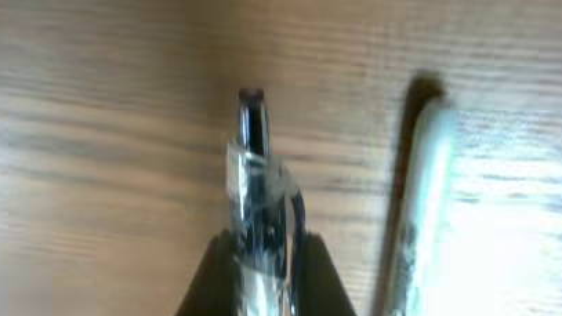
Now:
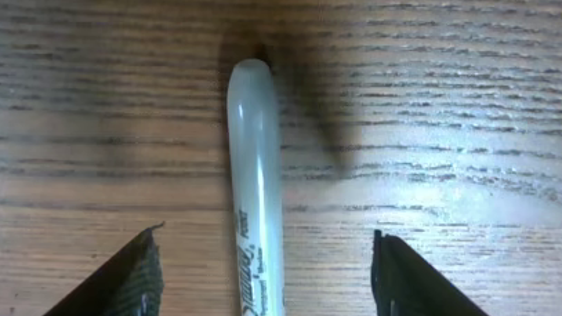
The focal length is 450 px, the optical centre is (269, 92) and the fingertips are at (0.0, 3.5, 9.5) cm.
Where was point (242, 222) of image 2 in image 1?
[410, 233]
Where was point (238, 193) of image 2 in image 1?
[414, 206]
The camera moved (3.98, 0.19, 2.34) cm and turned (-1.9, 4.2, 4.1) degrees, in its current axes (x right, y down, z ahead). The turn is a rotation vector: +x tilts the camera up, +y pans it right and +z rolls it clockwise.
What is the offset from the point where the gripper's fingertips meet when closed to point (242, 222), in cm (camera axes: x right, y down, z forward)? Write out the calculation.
Same point in image 1: (410, 233)
Lens distortion: small
Without the rotation = (410, 233) rotated by (1.9, -4.2, -4.1) degrees = (382, 205)
Parallax in x = 382 - 242 = 140 px
Pixels from centre = 382 - 269 = 113 px
Depth = (focal length * move right - pixels from centre * move ahead) / parallax = (450 * 3.98 - 113 * 2.34) / 140 = (1791 - 264.42) / 140 = 1526.58 / 140 = 10.9 cm
Right of the camera = (x - centre x) * depth / focal length = (242 - 269) * 10.9 / 450 = -0.7 cm
Down from the camera = (y - centre y) * depth / focal length = (222 - 92) * 10.9 / 450 = 3.1 cm
From the fingertips = (right, down, depth) - fingertips = (-0.7, 3.1, 10.9) - (0.0, 3.5, 9.5) = (-0.7, -0.4, 1.4) cm
Between the fingers? maybe
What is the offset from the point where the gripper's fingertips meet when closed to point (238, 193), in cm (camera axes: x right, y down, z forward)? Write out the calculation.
Same point in image 1: (414, 206)
Lens distortion: small
Without the rotation = (414, 206) rotated by (1.9, -4.2, -4.1) degrees = (384, 179)
Parallax in x = 384 - 238 = 146 px
Pixels from centre = 384 - 269 = 115 px
Depth = (focal length * move right - pixels from centre * move ahead) / parallax = (450 * 3.98 - 115 * 2.34) / 146 = (1791 - 269.1) / 146 = 1521.9 / 146 = 10.4 cm
Right of the camera = (x - centre x) * depth / focal length = (238 - 269) * 10.4 / 450 = -0.7 cm
Down from the camera = (y - centre y) * depth / focal length = (193 - 92) * 10.4 / 450 = 2.3 cm
From the fingertips = (right, down, depth) - fingertips = (-0.7, 2.3, 10.4) - (0.0, 3.5, 9.5) = (-0.7, -1.2, 0.9) cm
Between the fingers? maybe
